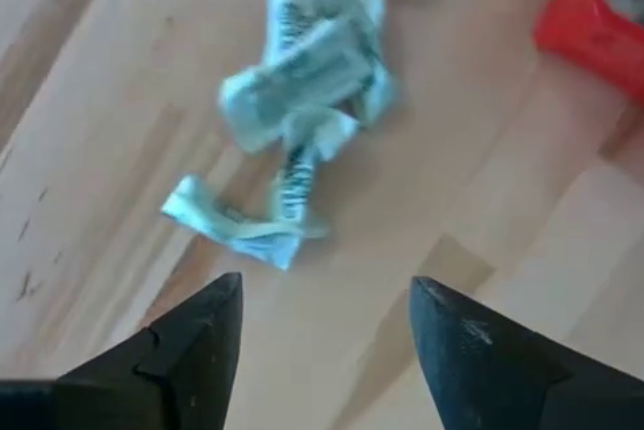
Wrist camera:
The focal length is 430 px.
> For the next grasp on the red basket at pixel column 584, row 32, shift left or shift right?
Right, that's it.
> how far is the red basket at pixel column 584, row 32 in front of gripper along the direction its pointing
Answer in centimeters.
About 6.8 cm, forward only.
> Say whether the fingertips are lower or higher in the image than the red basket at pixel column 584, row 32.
The fingertips are lower in the image.
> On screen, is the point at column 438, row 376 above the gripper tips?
No.
